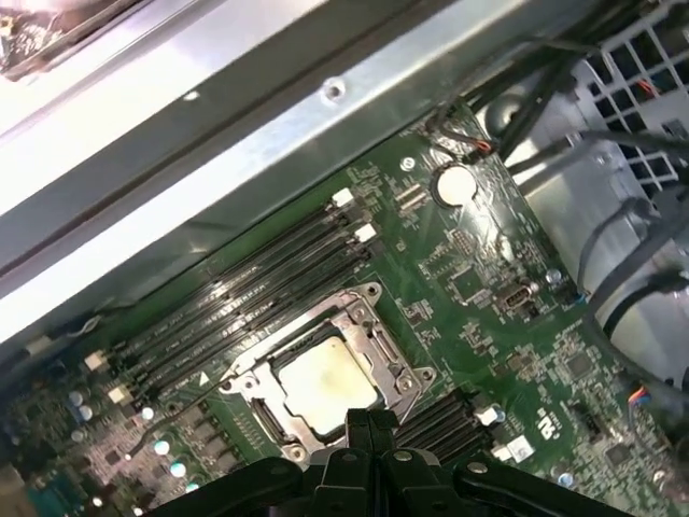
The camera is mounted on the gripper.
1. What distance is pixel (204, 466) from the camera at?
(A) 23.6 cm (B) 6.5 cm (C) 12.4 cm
(A) 23.6 cm
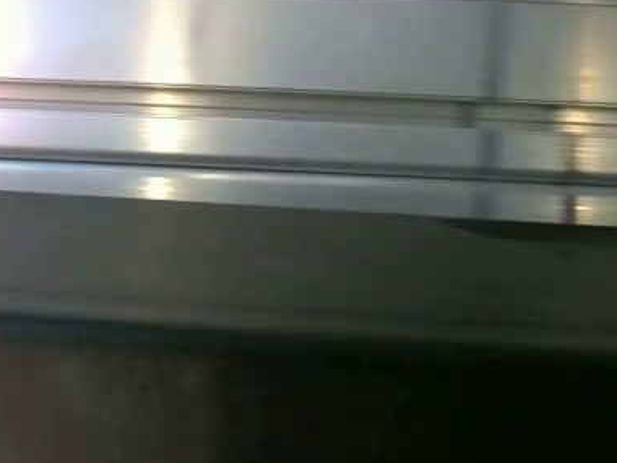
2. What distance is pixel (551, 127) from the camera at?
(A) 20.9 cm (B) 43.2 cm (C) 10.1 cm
(A) 20.9 cm
